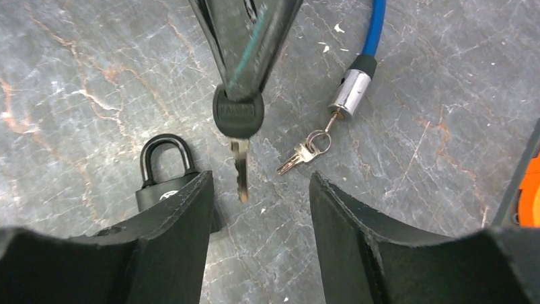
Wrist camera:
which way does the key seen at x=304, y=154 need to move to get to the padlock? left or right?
left

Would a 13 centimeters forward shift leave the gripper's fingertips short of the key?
no

